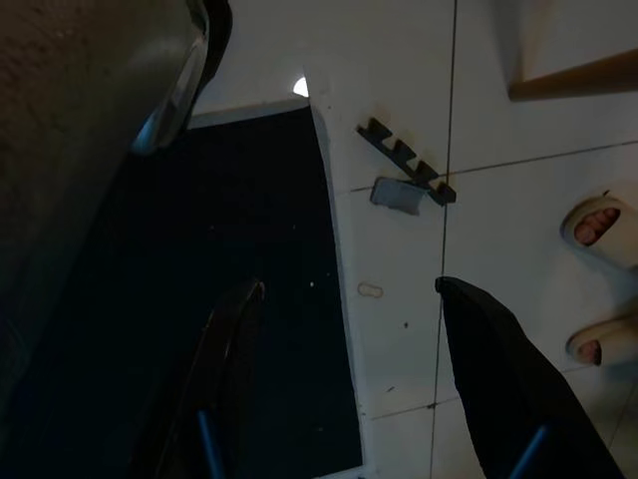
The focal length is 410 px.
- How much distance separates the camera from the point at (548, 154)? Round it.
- 27 in
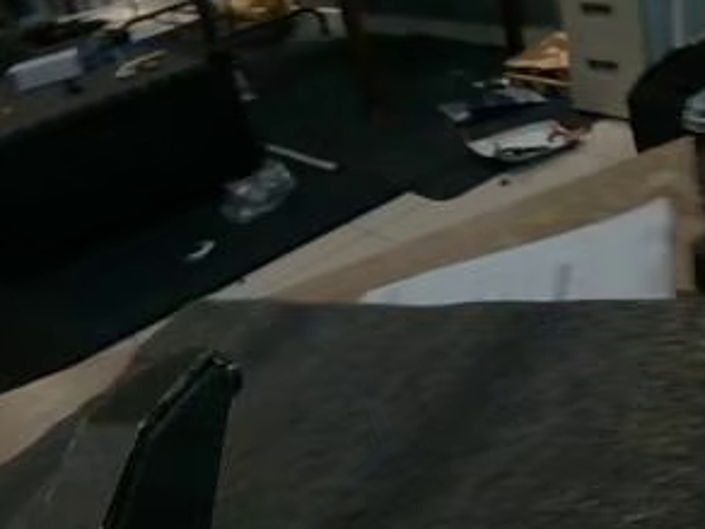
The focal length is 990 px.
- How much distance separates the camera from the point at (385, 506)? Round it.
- 9 in
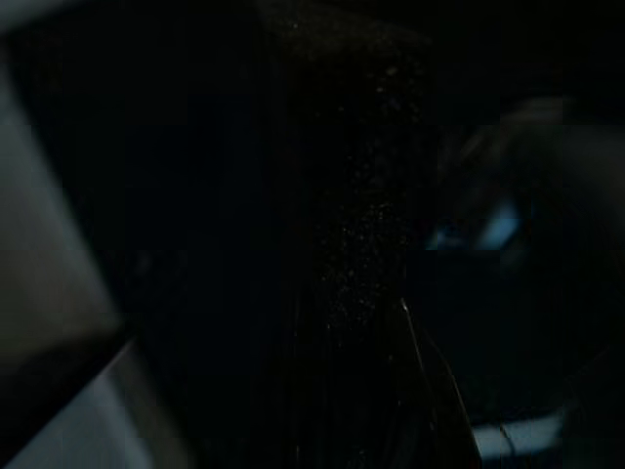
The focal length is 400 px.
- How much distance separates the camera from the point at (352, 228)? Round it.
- 3 in
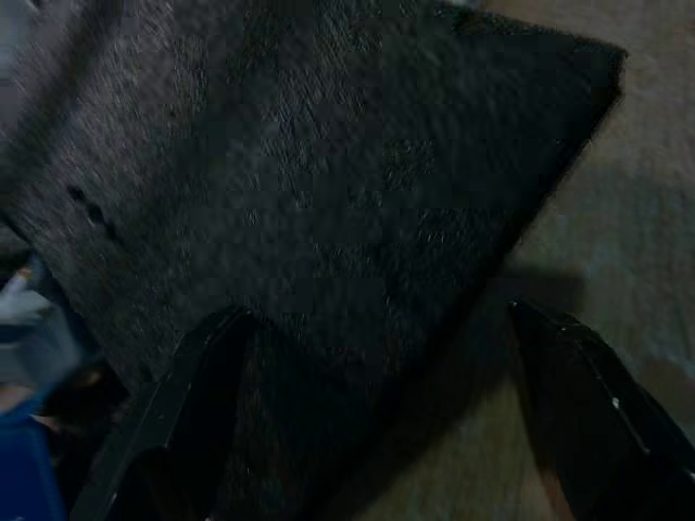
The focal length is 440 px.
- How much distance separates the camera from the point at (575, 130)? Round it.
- 4 in
